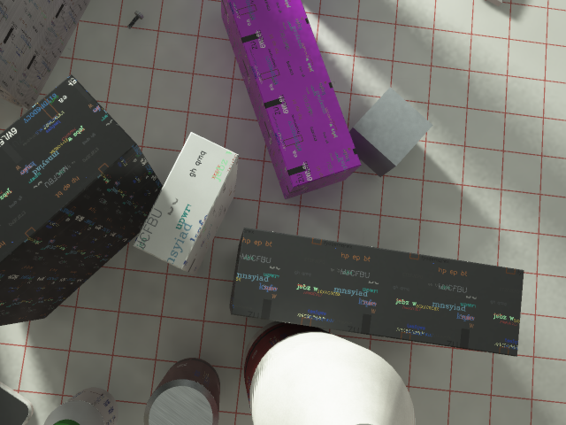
Prompt: Who's farther from the camera here, the cube at (387, 132) or the box at (19, 221)?
Response: cube

Prompt: Check which of the spot at pixel (370, 127) and the spot at pixel (490, 61) is farther from the camera.
Response: spot at pixel (490, 61)

Prompt: Given the spot at pixel (411, 336) and the spot at pixel (525, 288), return the one closer to the camera.
Response: spot at pixel (411, 336)

Prompt: I want to know how far the spot at pixel (462, 351) is from the camera. In millimetres, please. Digits only.
Response: 556

Prompt: Of the spot at pixel (332, 113) and the spot at pixel (284, 417), which has the smaller depth?
Response: spot at pixel (284, 417)

Prompt: The box at (19, 221) to the cube at (387, 132), how far (millimetres)? Digits only.
Response: 333

Prompt: In the actual world, the spot at pixel (462, 351) is how far from the spot at pixel (411, 336) (millimetres)? Digits only.
Response: 198

